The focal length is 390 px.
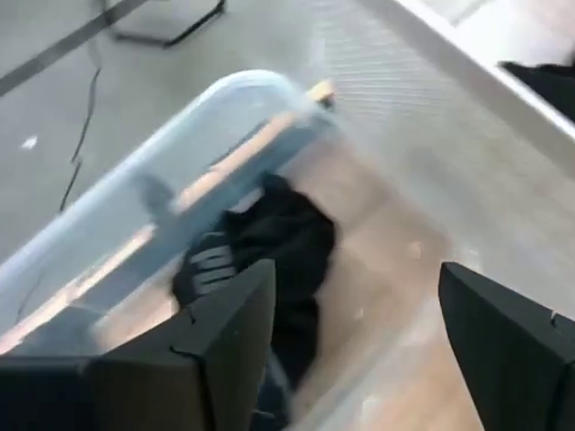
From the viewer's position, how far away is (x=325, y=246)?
308 millimetres

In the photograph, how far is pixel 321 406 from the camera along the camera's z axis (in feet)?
1.03

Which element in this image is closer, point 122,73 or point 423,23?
point 423,23

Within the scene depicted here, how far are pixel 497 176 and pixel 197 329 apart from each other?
0.22m

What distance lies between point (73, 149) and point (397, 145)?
1334 mm

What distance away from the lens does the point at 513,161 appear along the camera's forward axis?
0.20 metres

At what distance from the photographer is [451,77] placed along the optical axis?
194 millimetres

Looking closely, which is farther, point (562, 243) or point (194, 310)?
point (562, 243)

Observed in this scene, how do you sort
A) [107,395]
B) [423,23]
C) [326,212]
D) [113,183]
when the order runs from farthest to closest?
[326,212], [113,183], [423,23], [107,395]

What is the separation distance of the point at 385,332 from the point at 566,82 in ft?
0.78

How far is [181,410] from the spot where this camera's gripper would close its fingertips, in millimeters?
66

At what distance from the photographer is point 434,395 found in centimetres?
30.6

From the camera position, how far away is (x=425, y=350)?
1.041ft

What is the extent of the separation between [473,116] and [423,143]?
0.07m

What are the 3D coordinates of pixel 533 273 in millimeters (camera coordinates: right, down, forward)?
(189, 45, 279)

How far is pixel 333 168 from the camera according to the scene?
1.230ft

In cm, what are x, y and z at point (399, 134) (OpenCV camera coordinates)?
(8.8, -6.3, 29.8)

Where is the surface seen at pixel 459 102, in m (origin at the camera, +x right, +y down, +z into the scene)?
(0.095, -0.062, 0.204)

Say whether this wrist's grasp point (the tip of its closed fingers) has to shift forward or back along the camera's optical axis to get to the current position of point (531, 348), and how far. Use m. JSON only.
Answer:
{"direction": "back", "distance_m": 0.046}

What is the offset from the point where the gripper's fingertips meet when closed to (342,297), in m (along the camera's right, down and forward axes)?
(0.027, 0.053, 0.233)

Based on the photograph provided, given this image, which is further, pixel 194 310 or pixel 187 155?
pixel 187 155

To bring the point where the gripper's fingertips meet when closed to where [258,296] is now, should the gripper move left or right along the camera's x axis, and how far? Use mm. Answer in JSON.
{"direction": "left", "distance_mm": 28}

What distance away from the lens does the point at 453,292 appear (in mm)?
92

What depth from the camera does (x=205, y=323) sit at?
0.07m

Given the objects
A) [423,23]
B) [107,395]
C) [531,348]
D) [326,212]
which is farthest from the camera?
[326,212]

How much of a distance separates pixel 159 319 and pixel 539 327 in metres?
0.33

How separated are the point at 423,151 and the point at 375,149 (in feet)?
0.26
